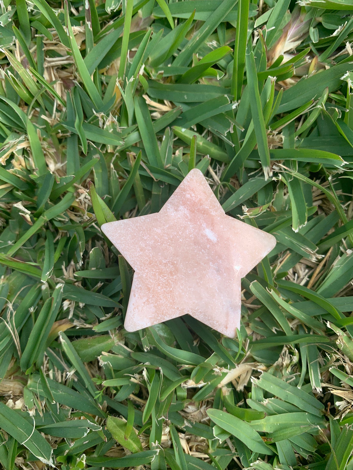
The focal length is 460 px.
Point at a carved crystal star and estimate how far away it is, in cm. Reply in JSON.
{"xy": [187, 259], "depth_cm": 19.5}
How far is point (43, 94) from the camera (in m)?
0.230
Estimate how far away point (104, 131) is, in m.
0.224
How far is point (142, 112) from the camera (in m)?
0.231
